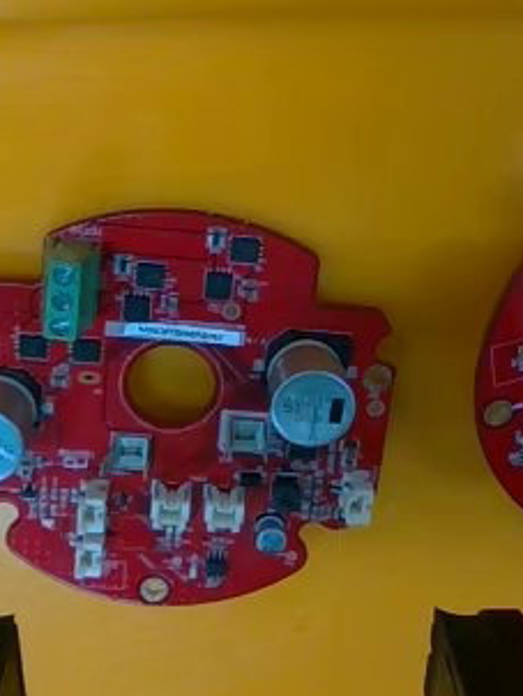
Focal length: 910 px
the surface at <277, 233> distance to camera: 177 mm.
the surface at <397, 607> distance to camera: 236 mm.
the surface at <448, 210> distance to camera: 176 mm.
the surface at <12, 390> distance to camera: 181 mm.
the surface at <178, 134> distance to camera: 165 mm.
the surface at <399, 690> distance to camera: 254 mm.
